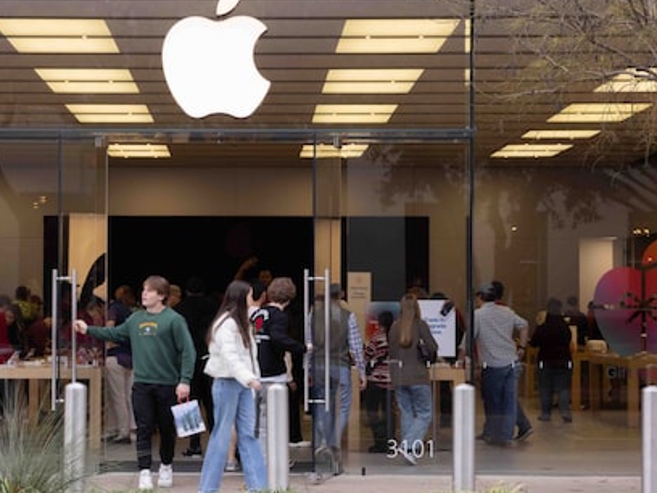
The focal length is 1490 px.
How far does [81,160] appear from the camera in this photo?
14.9 metres

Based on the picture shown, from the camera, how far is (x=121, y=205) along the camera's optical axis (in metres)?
17.1

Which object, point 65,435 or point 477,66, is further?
point 477,66

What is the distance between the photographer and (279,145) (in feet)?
51.0

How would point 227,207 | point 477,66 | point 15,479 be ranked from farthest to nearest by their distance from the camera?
point 227,207, point 477,66, point 15,479

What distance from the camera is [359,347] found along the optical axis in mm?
14652

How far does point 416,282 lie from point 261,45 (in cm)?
286

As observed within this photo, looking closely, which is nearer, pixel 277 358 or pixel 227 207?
pixel 277 358

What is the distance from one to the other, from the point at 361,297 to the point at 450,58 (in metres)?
2.59

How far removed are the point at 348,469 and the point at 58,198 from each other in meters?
3.91

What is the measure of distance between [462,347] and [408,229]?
4.25 feet

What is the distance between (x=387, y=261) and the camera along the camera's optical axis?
49.0ft

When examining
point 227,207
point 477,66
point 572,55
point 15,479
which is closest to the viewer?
point 15,479

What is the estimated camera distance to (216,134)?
1517cm

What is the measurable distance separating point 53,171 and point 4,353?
1.88 m

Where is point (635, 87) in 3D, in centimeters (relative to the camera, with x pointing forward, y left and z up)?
(1423, -288, 149)

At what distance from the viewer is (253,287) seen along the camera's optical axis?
16294 mm

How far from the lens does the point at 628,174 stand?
624 inches

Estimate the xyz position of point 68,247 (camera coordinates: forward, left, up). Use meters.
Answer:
(14.61, 2.57, -0.01)

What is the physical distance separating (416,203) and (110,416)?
3724mm

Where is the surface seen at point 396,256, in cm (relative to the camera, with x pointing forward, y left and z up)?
(1497, -68, -10)

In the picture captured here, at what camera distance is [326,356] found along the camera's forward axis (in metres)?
14.1

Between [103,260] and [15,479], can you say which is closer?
[15,479]
